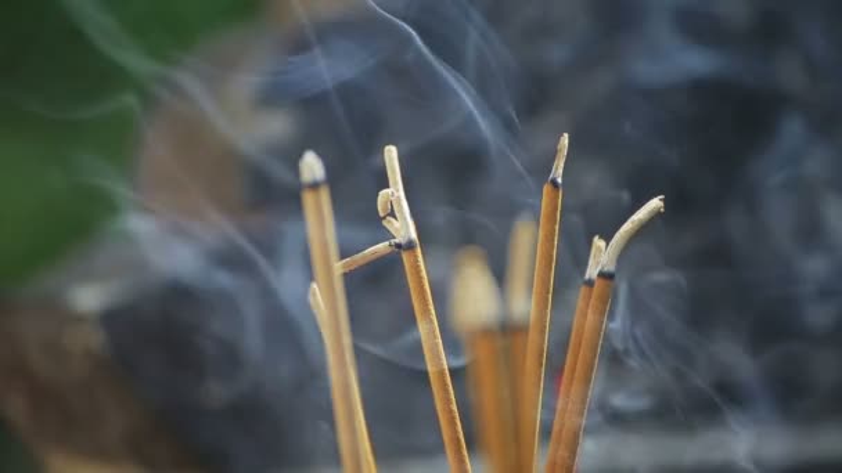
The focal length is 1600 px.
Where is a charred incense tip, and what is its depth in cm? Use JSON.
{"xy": [398, 199], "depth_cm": 24.7}
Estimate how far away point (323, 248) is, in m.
0.218
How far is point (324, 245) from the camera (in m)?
0.218
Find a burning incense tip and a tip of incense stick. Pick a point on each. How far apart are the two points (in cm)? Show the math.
Burning incense tip: pixel (521, 269), depth ≈ 28.0 cm
Tip of incense stick: pixel (474, 292), depth ≈ 21.9 cm
Gap in the image plane ≈ 1.0 cm
Depth gap = 28.0 − 21.9 = 6.1 cm
Straight-line distance = √(gap in the image plane² + depth gap²) = √(1.0² + 6.1²) = 6.2 cm
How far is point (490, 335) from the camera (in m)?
0.227
